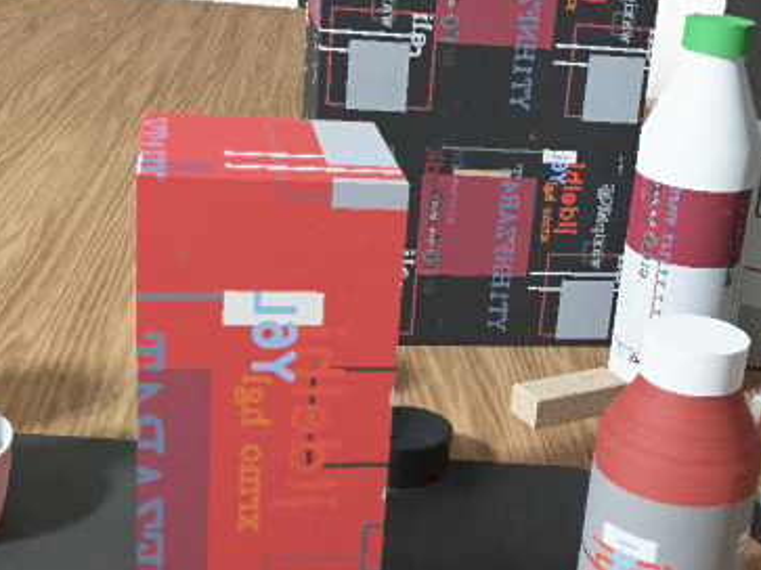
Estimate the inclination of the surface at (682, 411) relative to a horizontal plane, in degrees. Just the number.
61
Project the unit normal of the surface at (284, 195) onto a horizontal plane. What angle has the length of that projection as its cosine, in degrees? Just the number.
0
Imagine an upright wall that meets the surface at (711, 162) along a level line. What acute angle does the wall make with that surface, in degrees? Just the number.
1
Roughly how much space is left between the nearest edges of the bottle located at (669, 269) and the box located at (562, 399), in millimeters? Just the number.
11
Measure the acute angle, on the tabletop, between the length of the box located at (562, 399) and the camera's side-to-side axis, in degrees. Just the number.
29
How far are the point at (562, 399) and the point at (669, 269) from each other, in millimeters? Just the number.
74
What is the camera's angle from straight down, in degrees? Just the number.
70
